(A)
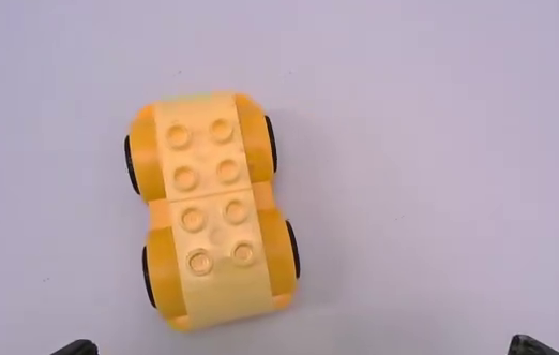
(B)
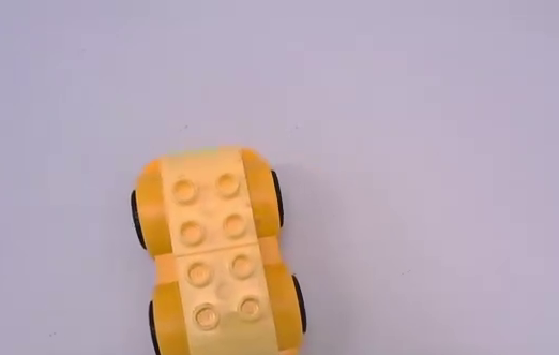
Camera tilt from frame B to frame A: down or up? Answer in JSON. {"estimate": "down"}
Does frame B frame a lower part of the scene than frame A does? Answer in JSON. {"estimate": "no"}
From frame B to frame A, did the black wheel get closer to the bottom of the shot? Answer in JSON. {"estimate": "no"}
